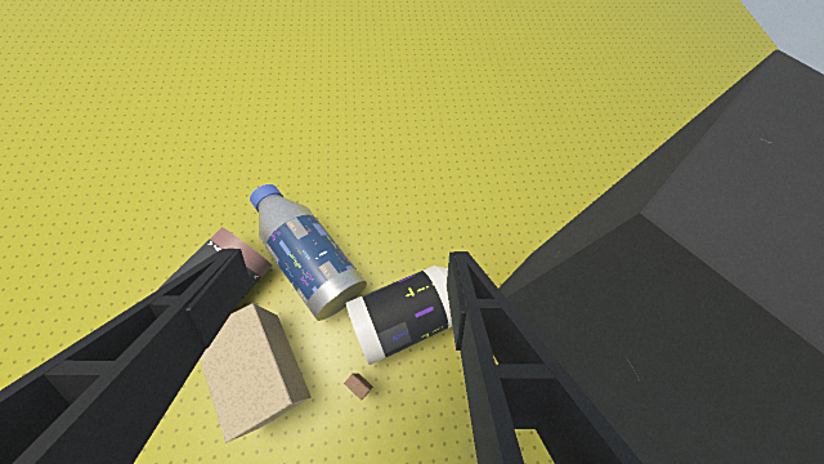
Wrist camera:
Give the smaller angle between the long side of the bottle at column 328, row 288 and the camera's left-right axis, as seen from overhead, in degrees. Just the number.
50
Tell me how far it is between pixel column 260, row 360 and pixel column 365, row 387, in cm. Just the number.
8.1
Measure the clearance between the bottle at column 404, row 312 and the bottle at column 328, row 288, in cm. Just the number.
0.5
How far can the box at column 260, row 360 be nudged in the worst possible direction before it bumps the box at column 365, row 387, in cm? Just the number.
3.7
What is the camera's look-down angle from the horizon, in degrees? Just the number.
66
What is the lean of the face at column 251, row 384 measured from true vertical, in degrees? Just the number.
90
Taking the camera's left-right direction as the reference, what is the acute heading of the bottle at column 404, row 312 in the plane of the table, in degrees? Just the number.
24
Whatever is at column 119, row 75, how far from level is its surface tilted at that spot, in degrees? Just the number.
0
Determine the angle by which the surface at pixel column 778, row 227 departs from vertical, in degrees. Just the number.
90
